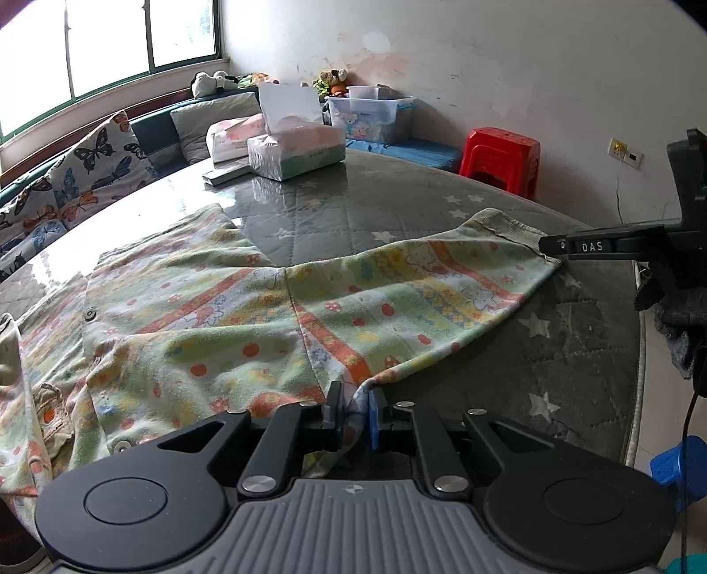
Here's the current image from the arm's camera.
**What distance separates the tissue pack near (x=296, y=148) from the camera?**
0.388m

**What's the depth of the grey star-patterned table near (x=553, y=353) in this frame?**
0.192m

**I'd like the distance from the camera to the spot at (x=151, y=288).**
0.246m

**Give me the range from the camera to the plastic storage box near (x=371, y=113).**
1.423m

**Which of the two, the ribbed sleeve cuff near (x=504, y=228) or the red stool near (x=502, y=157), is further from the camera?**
The red stool

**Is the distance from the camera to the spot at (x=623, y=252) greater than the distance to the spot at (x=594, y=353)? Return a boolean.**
False

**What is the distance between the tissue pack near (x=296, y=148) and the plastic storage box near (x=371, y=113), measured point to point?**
1.303m

